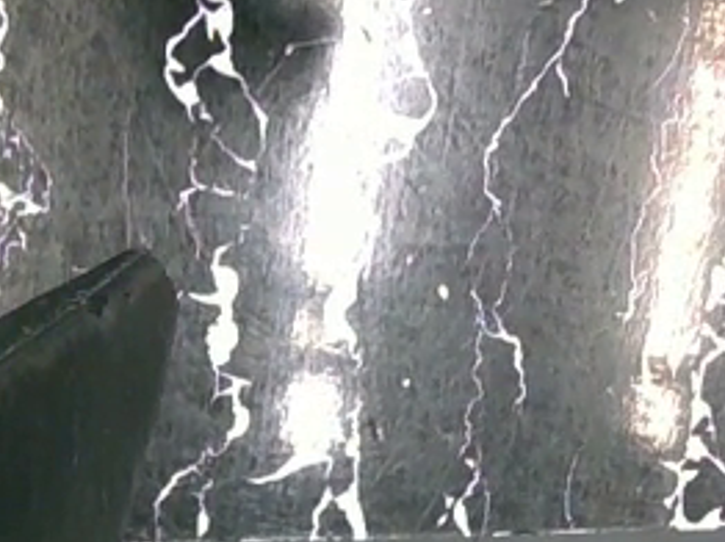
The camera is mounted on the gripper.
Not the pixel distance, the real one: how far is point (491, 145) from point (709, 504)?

roughly 15.5 centimetres

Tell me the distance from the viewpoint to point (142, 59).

Around 28.4 centimetres.

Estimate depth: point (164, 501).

About 32.8 centimetres.

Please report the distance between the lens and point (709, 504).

Around 37.2 centimetres.

